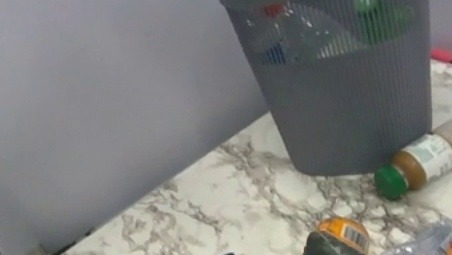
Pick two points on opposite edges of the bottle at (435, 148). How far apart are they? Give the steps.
True size ≈ 5.3 cm
Edge pixels: (427, 133), (449, 170)
Apparent size = √((449 - 427)² + (170 - 133)²) = 43 px
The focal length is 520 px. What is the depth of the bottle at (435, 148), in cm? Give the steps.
Distance from the camera = focal length × true size / apparent size = 520 × 5.3 / 43 = 64.1 cm
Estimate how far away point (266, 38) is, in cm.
63.6
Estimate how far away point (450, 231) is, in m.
0.559
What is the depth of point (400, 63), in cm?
61.5
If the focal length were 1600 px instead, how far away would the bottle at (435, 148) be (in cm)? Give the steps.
Distance from the camera = focal length × true size / apparent size = 1600 × 5.3 / 43 = 197.2 cm
